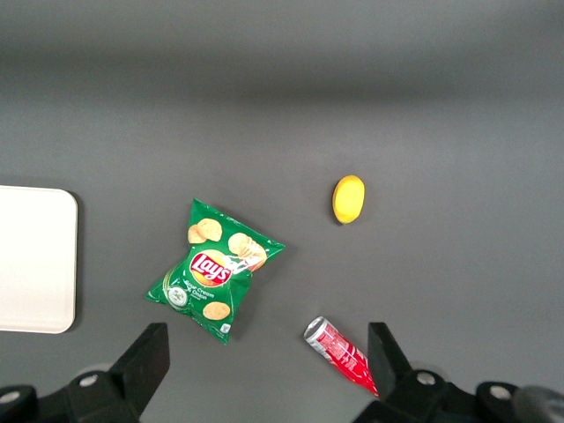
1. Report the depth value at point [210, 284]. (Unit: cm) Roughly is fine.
Its depth is about 54 centimeters.
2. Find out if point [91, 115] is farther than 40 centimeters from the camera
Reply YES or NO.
YES.
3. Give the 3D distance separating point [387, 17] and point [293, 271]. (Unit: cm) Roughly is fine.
About 44 centimeters apart.
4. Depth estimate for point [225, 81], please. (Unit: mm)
Roughly 563 millimeters.
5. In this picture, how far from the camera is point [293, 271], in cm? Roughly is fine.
Approximately 59 centimeters.
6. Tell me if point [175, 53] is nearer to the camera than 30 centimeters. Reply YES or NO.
NO.
